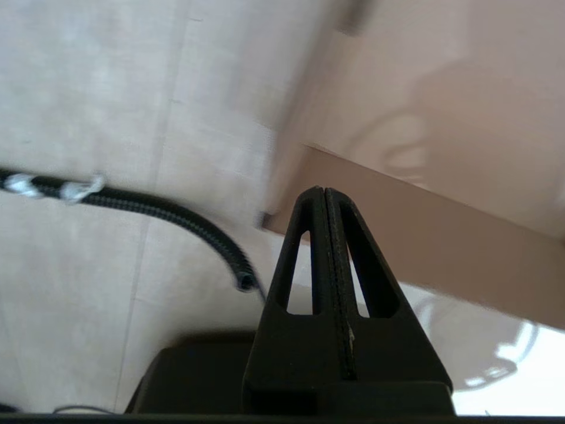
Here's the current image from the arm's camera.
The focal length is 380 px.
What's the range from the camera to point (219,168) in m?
0.391
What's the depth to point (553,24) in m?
0.280
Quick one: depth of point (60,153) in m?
0.401
